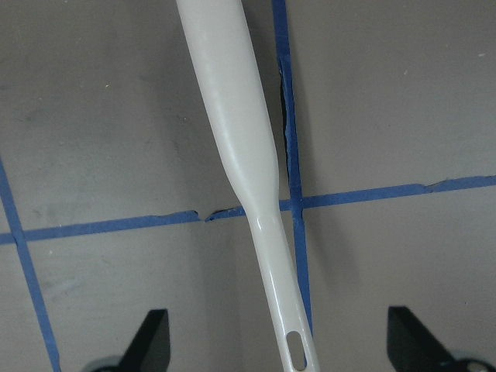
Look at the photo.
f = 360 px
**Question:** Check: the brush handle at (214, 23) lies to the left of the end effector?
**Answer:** yes

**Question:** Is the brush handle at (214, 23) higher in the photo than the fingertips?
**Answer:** yes

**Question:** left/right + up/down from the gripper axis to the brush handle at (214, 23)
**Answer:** 3.4 centimetres left, 15.2 centimetres up

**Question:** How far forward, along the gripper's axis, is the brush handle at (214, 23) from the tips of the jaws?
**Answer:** 7.2 centimetres

